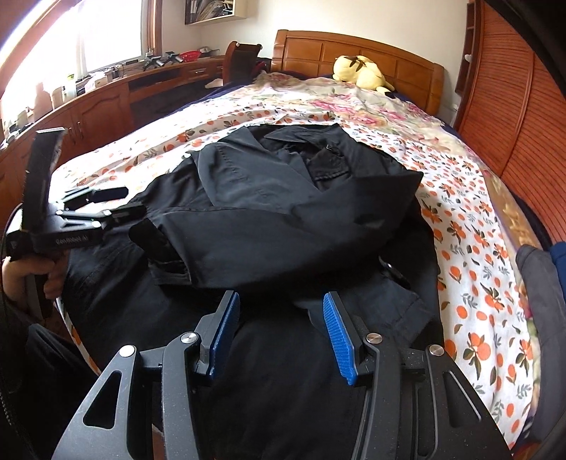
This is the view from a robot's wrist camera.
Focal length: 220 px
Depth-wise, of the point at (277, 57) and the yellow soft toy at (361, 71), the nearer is the yellow soft toy at (361, 71).
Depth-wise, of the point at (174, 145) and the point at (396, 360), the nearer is the point at (396, 360).
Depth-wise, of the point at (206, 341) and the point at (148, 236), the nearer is the point at (206, 341).
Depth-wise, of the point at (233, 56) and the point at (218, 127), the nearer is the point at (218, 127).
